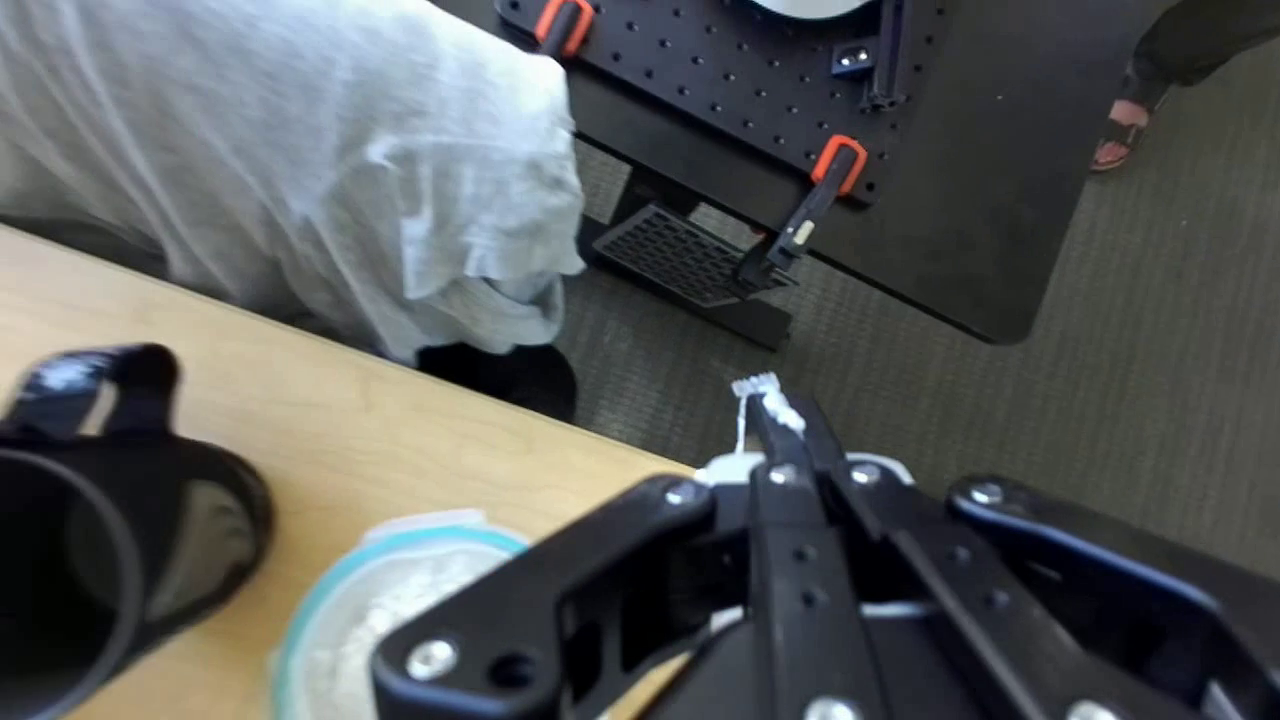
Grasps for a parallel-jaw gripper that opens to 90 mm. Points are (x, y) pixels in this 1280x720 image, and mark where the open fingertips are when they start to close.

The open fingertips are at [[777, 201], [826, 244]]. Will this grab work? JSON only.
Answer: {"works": true}

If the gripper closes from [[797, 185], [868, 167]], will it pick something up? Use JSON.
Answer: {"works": false, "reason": "slips"}

